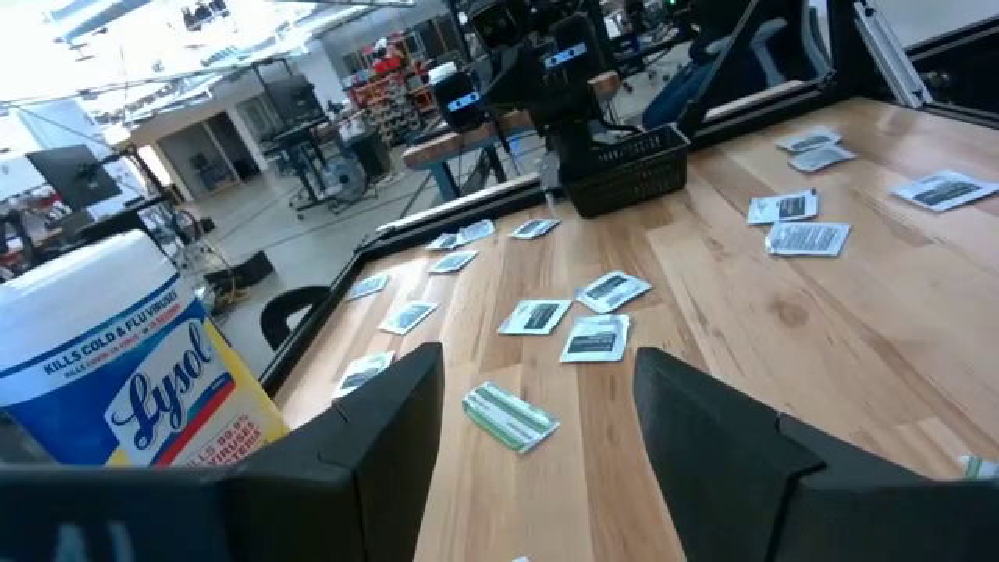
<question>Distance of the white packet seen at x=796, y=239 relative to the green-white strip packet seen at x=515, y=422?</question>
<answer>Estimated: 29.6 centimetres.</answer>
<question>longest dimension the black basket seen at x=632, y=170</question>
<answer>Around 15.4 centimetres, longest side.</answer>
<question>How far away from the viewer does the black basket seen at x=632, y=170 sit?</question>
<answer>Approximately 63.1 centimetres.</answer>
